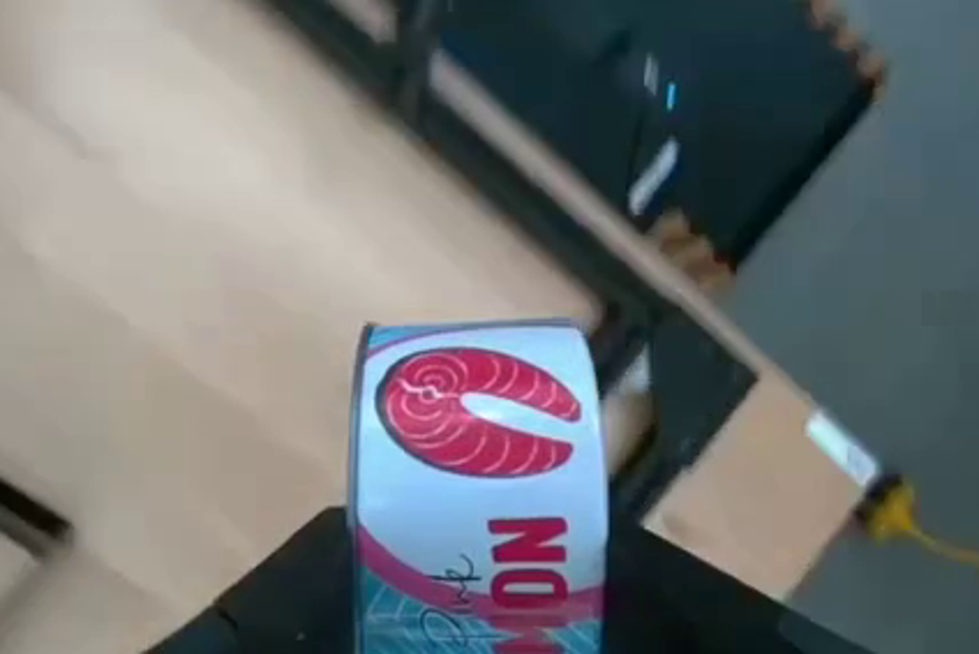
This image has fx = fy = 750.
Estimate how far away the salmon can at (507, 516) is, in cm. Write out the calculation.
Actual span ~ 3.2 cm
Edges: (349, 516), (606, 516)
Span in pixels = 606 - 349 = 257 px
Distance from the camera = focal length * actual span / span in pixels = 750 * 3.2 / 257 = 9.3 cm
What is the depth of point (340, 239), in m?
0.350
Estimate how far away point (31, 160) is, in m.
0.325
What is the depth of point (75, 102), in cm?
32.5
